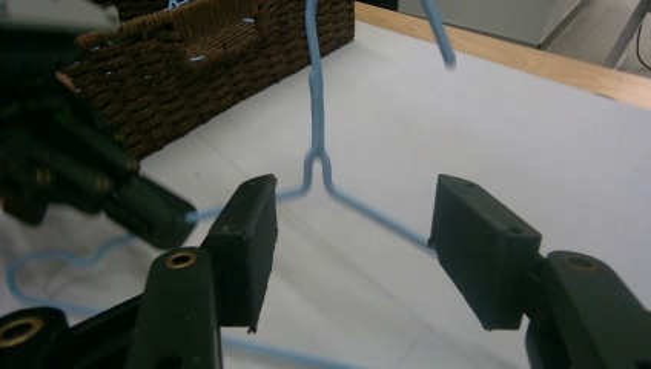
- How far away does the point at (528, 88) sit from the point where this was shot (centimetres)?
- About 34.3 centimetres from the camera.
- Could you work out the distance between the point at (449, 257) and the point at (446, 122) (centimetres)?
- Somewhere around 25.2 centimetres.
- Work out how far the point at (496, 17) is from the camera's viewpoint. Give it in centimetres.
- Looks like 152.3 centimetres.
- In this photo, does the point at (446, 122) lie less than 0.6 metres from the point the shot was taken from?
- yep
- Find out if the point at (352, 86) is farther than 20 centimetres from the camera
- yep
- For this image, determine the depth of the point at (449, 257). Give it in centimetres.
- Looks like 9.3 centimetres.
